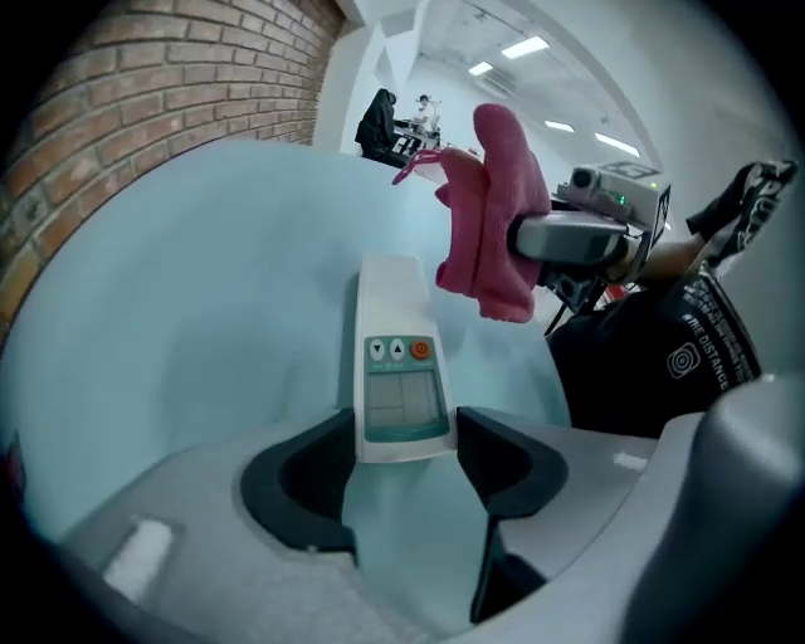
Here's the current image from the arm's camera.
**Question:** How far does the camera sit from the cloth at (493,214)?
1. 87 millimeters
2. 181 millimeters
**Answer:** 1

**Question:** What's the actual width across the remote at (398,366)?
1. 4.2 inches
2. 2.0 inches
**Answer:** 2

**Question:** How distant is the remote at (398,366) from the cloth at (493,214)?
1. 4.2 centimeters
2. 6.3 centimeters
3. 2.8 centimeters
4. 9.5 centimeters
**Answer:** 4

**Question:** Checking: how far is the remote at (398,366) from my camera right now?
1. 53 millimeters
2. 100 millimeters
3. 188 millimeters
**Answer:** 2

